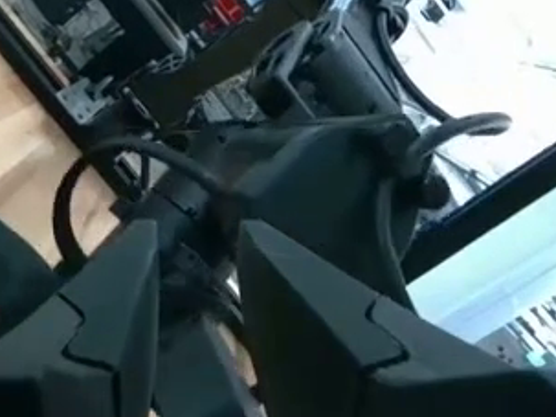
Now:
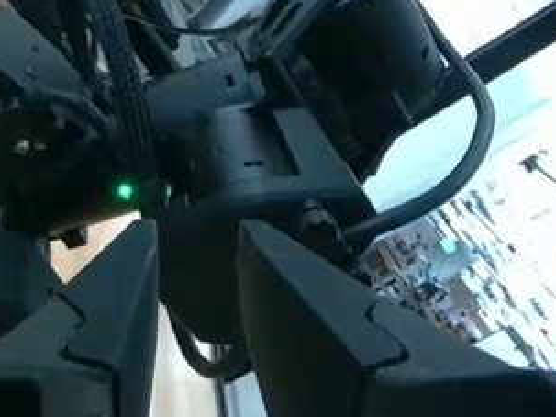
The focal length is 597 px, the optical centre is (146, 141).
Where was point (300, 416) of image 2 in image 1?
on the gripper
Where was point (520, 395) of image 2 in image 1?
on the gripper
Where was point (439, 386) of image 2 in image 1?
on the gripper
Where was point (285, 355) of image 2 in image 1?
on the gripper
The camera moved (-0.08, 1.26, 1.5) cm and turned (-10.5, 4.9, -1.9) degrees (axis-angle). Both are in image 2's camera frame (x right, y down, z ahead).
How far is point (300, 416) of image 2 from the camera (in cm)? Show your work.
In image 1: it moves with the camera, so can't triangulate
Depth ≈ 7.4 cm
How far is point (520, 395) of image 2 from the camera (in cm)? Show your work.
In image 1: it moves with the camera, so can't triangulate
Depth ≈ 3.7 cm
